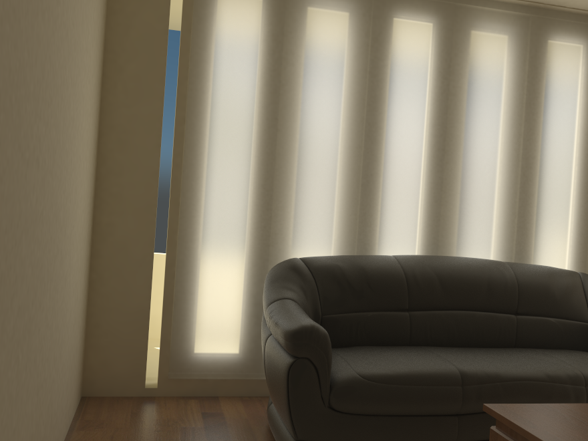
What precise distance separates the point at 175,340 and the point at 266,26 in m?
1.93

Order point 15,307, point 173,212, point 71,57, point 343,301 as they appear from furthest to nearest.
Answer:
point 173,212 > point 343,301 > point 71,57 > point 15,307

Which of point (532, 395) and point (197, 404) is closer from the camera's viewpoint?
point (532, 395)

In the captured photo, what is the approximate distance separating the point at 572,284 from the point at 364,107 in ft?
5.46

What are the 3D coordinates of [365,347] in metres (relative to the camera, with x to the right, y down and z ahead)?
(0.37, 0.66, 3.11)

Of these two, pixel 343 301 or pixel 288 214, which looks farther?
pixel 288 214

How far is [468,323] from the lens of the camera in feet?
11.1

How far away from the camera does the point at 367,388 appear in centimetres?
262

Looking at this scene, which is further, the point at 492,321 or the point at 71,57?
the point at 492,321

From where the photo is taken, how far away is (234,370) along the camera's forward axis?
139 inches

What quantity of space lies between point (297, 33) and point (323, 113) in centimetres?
50

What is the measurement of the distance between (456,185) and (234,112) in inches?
59.0

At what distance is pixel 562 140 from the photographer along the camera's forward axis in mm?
3995

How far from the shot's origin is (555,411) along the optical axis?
2.14m

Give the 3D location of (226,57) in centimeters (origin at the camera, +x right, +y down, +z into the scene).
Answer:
(-40, -96, 348)

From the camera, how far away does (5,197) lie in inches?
54.9

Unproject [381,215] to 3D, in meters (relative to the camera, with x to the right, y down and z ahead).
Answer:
(0.55, -0.03, 3.72)

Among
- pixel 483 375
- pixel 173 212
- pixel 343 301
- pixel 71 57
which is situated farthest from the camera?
pixel 173 212

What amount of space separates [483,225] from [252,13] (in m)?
1.98

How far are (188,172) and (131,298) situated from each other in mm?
799

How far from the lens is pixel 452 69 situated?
3.80 m

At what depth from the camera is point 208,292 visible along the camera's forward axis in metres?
3.49

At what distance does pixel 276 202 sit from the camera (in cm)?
357
